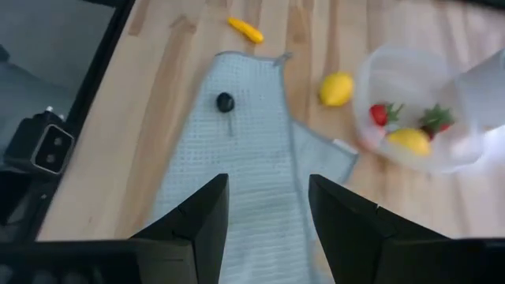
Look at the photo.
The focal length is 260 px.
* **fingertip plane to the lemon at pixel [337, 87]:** 0.236 meters.
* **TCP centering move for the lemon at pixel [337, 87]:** 0.099 meters right and 0.005 meters up.
